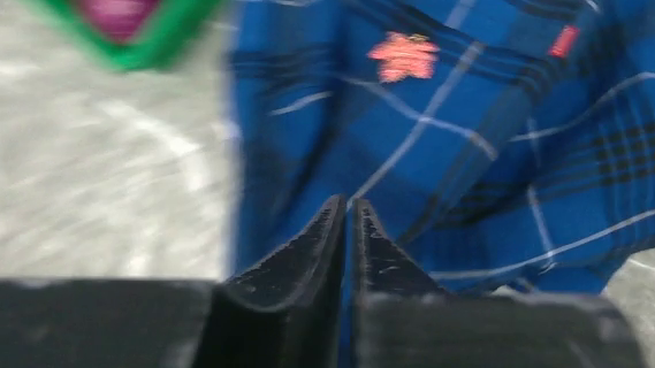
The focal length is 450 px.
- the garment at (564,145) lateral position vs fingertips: right 13.9 centimeters
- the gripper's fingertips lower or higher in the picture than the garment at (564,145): lower
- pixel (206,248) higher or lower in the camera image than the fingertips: lower
